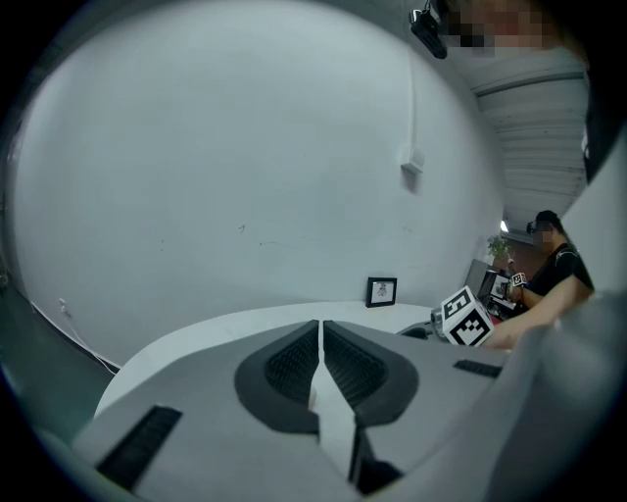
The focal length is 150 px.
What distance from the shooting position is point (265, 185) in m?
0.37

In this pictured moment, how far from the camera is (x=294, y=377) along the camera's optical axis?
0.07 m

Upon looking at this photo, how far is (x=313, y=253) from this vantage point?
45.2 centimetres

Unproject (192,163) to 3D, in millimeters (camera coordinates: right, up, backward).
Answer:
(-327, 232, -292)

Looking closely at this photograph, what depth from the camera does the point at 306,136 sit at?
14.15 inches

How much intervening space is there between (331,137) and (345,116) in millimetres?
100

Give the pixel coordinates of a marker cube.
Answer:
[516, 278]

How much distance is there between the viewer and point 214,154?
0.30 metres

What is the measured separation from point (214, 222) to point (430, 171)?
0.84 m

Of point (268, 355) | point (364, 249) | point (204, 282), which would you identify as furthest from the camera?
point (364, 249)

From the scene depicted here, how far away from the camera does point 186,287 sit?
1.183 feet

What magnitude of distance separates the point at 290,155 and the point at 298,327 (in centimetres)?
41.7

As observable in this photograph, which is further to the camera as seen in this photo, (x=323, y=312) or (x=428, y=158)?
(x=428, y=158)

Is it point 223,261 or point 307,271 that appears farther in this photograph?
point 307,271

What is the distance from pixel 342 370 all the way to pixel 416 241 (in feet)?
2.16

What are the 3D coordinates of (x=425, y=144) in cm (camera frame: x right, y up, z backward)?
(47.7, 45.9, -47.1)

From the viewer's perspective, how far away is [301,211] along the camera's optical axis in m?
0.41

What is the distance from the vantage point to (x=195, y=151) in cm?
28.5
